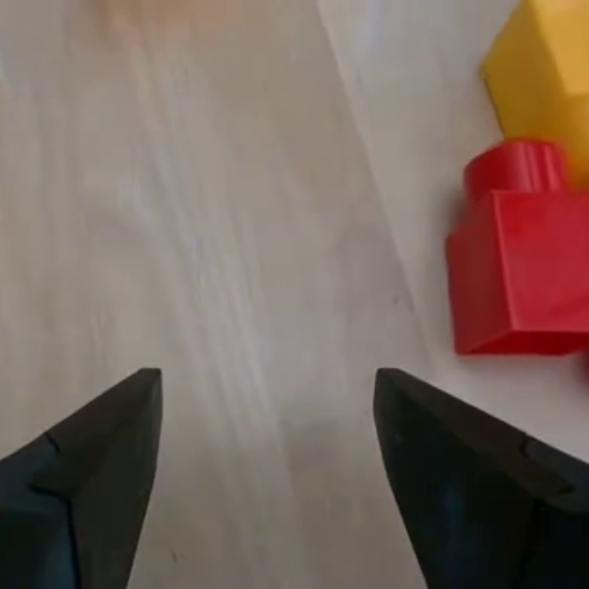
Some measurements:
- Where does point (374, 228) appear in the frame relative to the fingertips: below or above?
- above
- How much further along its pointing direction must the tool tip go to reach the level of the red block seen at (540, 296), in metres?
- about 0.024 metres
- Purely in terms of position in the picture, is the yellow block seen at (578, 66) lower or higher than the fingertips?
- higher
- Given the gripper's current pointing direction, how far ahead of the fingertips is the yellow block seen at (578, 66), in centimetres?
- about 6.3 centimetres
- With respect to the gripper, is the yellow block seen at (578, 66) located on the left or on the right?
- right
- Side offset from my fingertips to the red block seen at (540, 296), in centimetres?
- right by 6.7 centimetres
